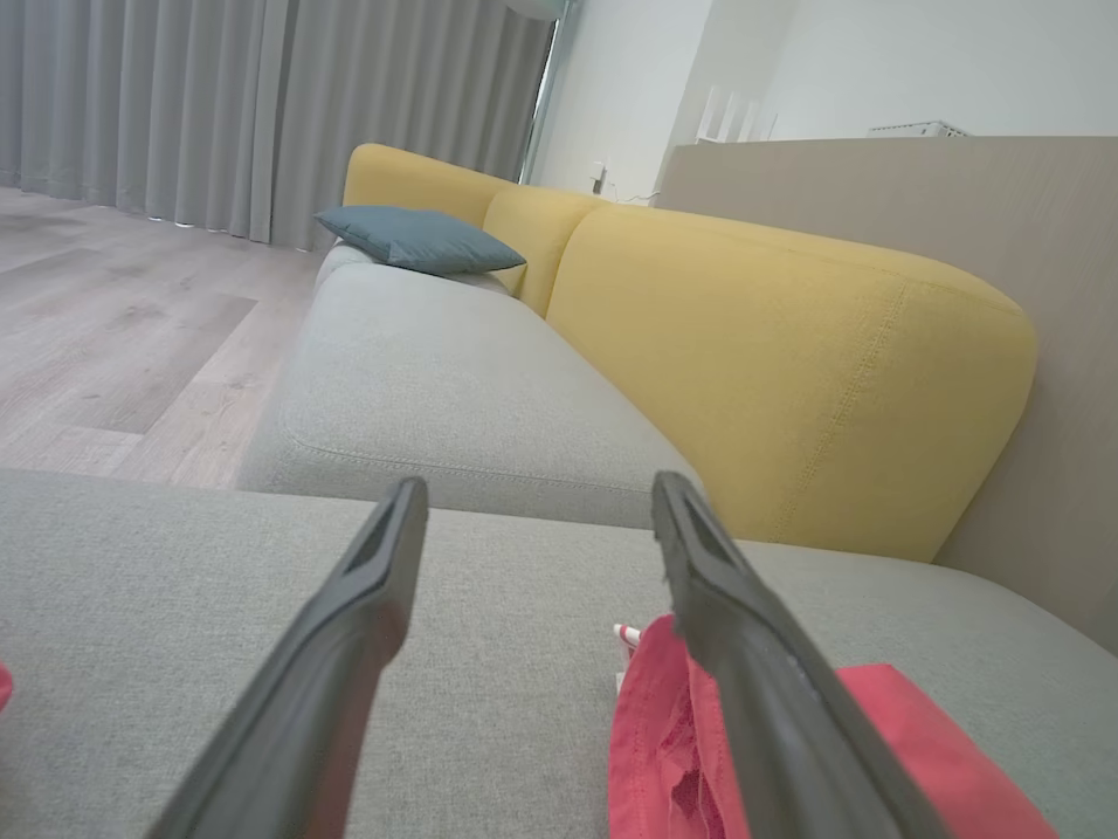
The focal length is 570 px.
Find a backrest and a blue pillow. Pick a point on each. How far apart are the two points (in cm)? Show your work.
Backrest: pixel (819, 357), depth ≈ 67.4 cm
Blue pillow: pixel (419, 240), depth ≈ 159.3 cm
Offset across the image ≈ 80.7 cm
Depth offset = 159.3 - 67.4 = 91.9 cm
Distance = sqrt(offset across the image^2 + depth offset^2) = sqrt(80.7^2 + 91.9^2) = 122.3 cm
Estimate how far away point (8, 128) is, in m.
2.75
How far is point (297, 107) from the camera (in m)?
3.07
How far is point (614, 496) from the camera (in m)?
0.67
